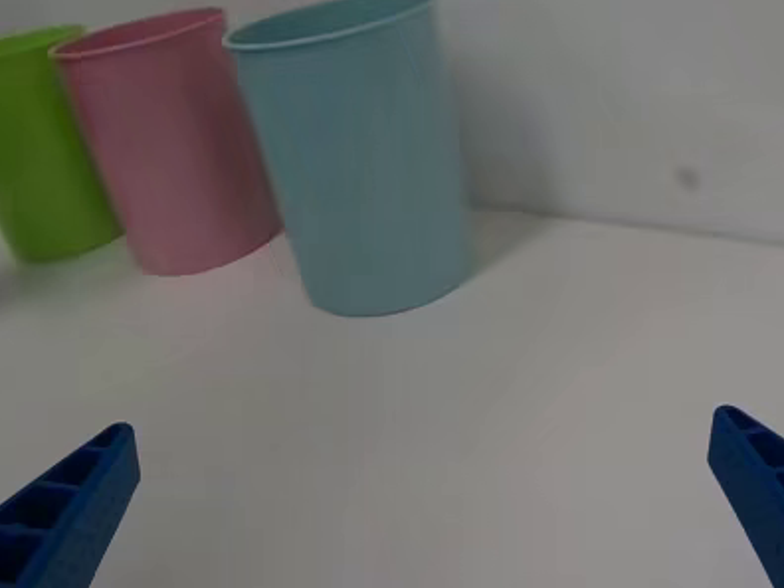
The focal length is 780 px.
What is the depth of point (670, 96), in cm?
55.2
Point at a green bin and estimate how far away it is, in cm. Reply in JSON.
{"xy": [28, 143], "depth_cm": 76.0}
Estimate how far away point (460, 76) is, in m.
0.656
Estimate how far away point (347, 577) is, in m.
0.377
